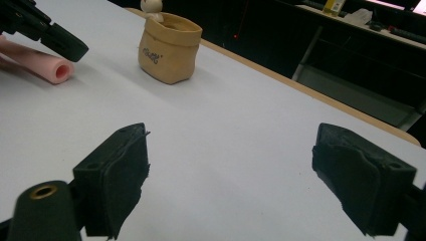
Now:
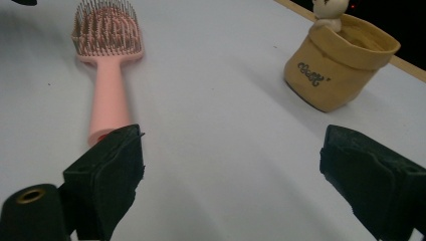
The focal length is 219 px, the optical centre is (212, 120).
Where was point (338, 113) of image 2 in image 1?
[182, 85]
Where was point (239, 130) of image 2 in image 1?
[90, 97]
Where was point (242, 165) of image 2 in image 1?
[88, 118]
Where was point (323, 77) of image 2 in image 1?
[158, 55]
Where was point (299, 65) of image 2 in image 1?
[143, 51]
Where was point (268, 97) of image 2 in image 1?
[123, 78]
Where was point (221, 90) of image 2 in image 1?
[78, 74]
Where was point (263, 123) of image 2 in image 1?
[114, 92]
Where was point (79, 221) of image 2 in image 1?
on the gripper
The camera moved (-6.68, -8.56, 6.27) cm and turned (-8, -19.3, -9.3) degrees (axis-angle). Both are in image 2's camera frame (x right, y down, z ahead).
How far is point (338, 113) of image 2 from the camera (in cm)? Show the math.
Match in image 1: (182, 85)
Lens distortion: small
Without the rotation = (182, 85) rotated by (8, 19.3, 9.3) degrees = (266, 53)
Shift in x = 266 - 338 = -72 px
Pixels from centre = 266 - 212 = 54 px
Depth = (focal length · move right - pixels from centre · move ahead) / shift = (219 · (-6.68) - 54 · 6.27) / (-72) = (-1462.92 - 338.58) / (-72) = -1801.5 / (-72) = 25.0 cm
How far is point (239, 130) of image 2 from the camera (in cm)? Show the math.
Match in image 1: (90, 97)
Lens distortion: small
Without the rotation = (90, 97) rotated by (8, 19.3, 9.3) degrees = (179, 57)
Shift in y = 57 - 130 = -73 px
Pixels from centre = 57 - 120 = -63 px
Depth = (focal length · move down - pixels from centre · move ahead) / shift = (219 · (-8.56) - (-63) · 6.27) / (-73) = (-1874.64 - (-395.01)) / (-73) = -1479.63 / (-73) = 20.3 cm
